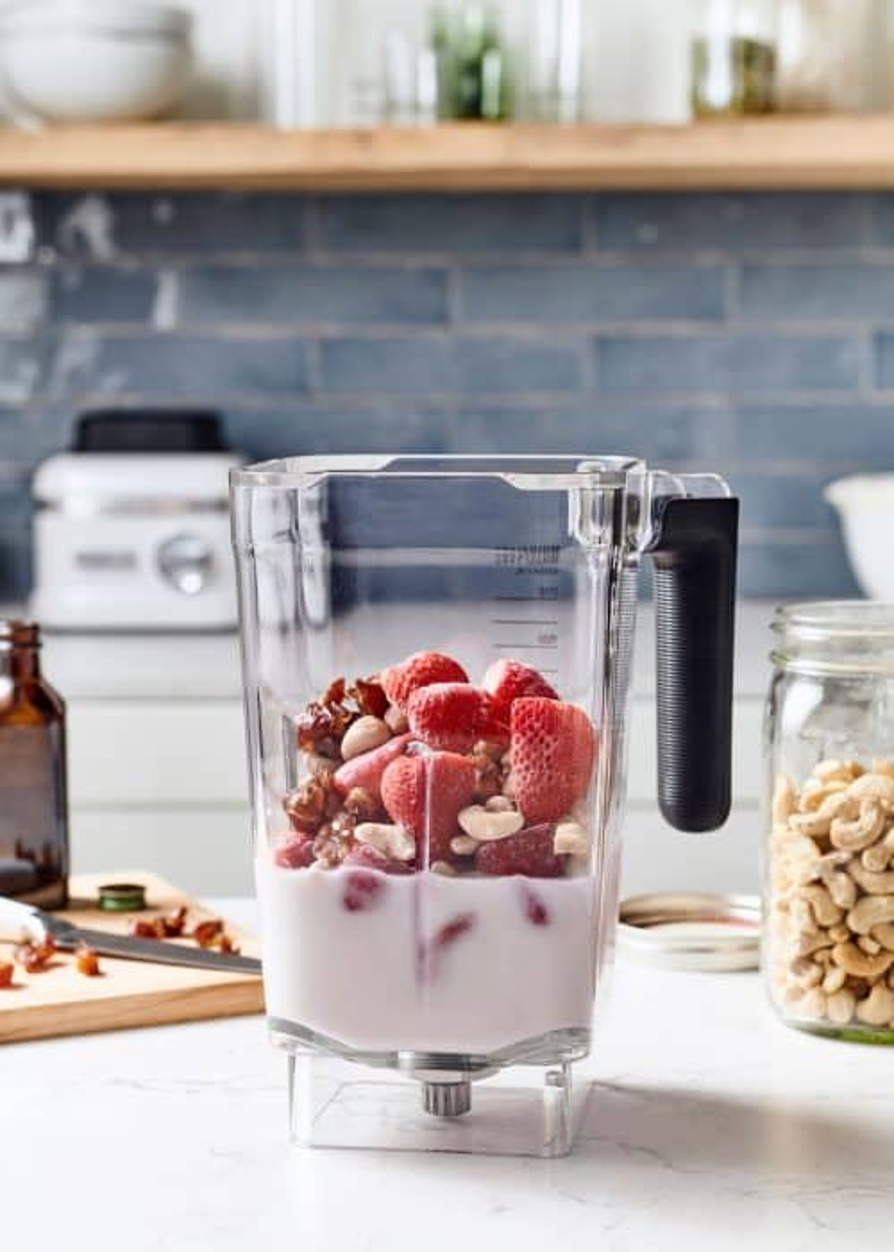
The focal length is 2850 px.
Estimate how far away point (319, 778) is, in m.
0.947
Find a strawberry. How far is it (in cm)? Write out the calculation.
Location: (549, 757)
Endpoints: (549, 700), (549, 820)
Size in the image = 820 − 700 = 120 px
True size ≈ 3.9 cm
Distance = focal length × true size / size in the image = 2850 × 3.9 / 120 = 92.6 cm
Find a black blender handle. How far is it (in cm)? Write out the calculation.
Location: (696, 659)
Endpoints: (696, 501), (696, 830)
Size in the image = 830 − 501 = 329 px
True size ≈ 11.6 cm
Distance = focal length × true size / size in the image = 2850 × 11.6 / 329 = 100.5 cm
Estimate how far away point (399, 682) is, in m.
0.951
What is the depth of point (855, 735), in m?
1.074
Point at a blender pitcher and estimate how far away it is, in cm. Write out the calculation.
Location: (462, 768)
Endpoints: (403, 1143), (510, 456)
Size in the image = √((510 − 403)² + (1143 − 456)²) = 695 px
True size ≈ 23.2 cm
Distance = focal length × true size / size in the image = 2850 × 23.2 / 695 = 95.1 cm
